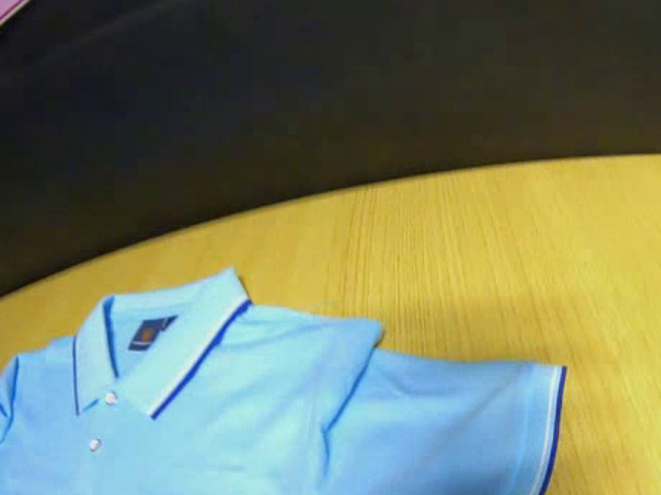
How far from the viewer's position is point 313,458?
20.5 cm

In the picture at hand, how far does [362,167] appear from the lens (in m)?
0.391

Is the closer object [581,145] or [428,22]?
[428,22]

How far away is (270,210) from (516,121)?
0.741ft

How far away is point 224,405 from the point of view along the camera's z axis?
254mm

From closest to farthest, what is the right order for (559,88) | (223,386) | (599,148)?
(223,386), (559,88), (599,148)

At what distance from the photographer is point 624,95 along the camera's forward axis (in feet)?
0.985

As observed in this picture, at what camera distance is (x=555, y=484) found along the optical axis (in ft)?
0.486

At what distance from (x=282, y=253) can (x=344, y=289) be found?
0.264ft

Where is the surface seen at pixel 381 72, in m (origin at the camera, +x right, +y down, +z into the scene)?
(0.025, -0.145, 0.317)

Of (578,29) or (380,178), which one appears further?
(380,178)

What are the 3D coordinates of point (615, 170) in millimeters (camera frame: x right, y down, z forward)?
(229, -86, 331)

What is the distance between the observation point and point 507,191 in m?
0.341

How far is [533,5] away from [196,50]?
0.231 metres

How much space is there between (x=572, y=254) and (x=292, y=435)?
20.7cm

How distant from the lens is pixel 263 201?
1.397 ft

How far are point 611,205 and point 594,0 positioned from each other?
181 millimetres

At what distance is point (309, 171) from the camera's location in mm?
395

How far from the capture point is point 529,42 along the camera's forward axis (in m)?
0.283

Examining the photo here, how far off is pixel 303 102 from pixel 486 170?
0.167 metres

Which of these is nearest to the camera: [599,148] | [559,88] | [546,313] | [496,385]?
[496,385]

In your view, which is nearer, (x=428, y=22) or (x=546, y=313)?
(x=546, y=313)

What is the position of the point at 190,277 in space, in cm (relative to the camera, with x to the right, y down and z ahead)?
(-12.0, 2.2, 37.9)
